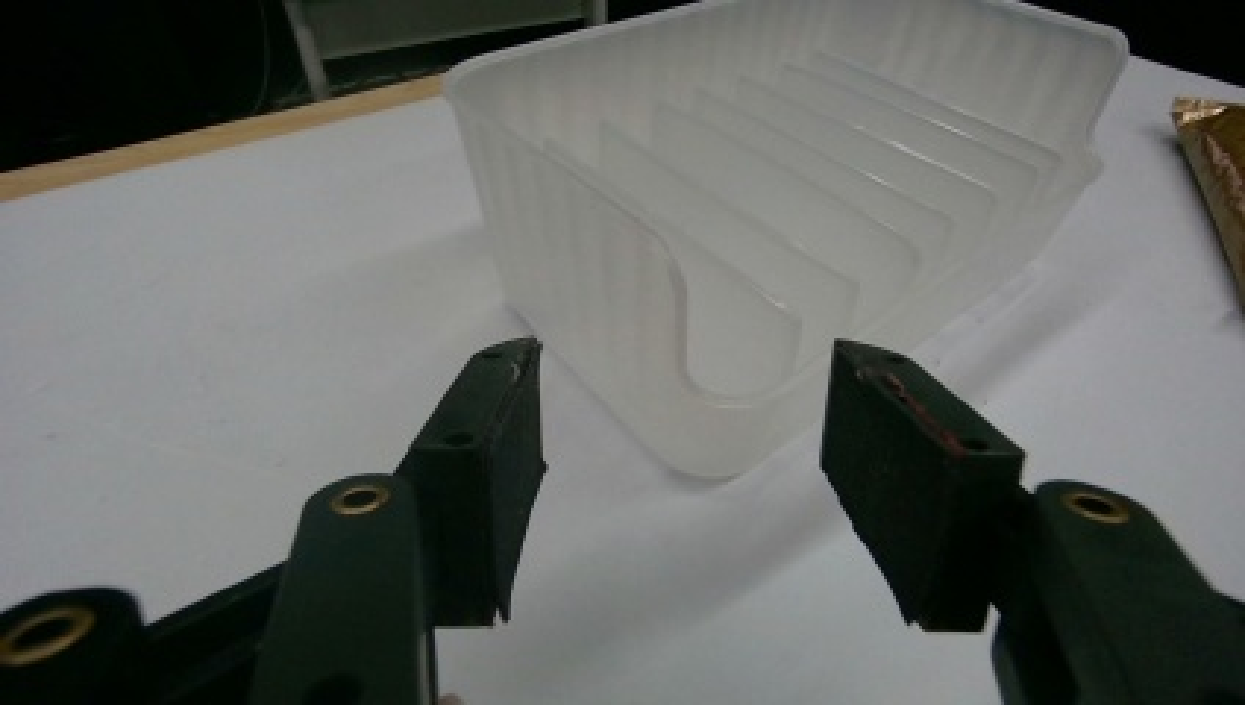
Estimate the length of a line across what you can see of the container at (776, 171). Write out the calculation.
True size ≈ 24.7 cm
Edge pixels: (505, 291), (1089, 144)
Size in pixels = √((1089 − 505)² + (291 − 144)²) = 602 px
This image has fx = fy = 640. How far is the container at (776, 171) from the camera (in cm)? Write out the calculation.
Depth = focal length × true size / size in pixels = 640 × 24.7 / 602 = 26.3 cm
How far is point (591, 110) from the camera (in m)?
0.245
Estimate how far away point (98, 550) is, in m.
0.187
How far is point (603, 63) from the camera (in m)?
0.238
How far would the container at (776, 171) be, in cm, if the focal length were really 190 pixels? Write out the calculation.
Depth = focal length × true size / size in pixels = 190 × 24.7 / 602 = 7.8 cm
